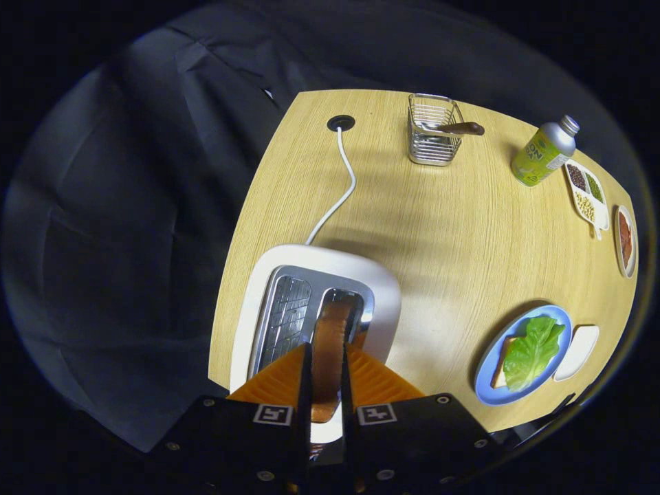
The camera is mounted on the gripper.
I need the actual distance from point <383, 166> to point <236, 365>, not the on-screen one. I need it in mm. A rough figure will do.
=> 374 mm
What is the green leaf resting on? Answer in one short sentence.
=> The green leaf is resting on a slice of bread on the blue plate.
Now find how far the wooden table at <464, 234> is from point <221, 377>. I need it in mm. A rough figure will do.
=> They're about 528 mm apart.
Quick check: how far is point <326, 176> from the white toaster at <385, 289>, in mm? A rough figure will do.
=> It's about 279 mm.
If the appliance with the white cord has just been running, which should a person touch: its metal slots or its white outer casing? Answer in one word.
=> Casing
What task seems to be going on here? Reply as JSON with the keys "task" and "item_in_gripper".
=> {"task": "making a sandwich", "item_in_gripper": "slice of bread"}
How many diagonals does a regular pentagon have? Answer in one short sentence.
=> A regular pentagon has five diagonals.
